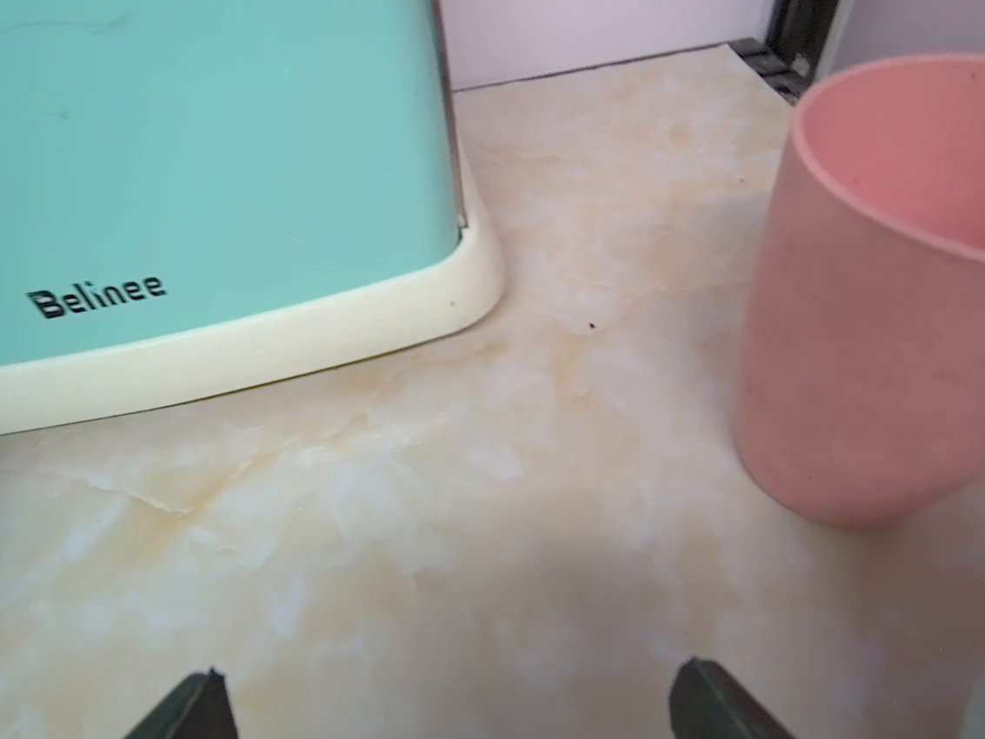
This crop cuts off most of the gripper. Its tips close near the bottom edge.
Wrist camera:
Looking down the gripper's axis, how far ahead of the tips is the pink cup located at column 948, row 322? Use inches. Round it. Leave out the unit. 2
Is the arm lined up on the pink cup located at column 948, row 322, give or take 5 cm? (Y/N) N.
